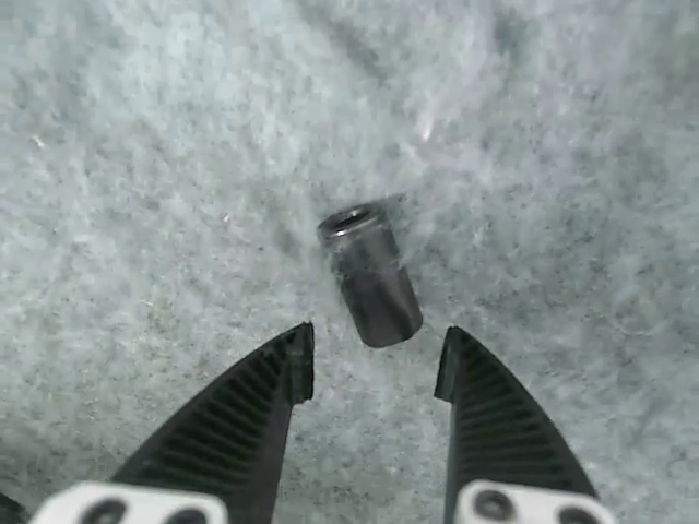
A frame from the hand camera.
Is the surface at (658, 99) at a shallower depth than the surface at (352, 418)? Yep
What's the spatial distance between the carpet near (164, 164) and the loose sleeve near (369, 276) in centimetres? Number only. 6.0
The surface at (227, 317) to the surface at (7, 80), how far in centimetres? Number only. 8.1
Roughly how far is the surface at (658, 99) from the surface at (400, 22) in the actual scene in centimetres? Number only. 6.6
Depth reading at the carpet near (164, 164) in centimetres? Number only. 12.7
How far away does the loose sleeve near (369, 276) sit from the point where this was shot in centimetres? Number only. 12.2
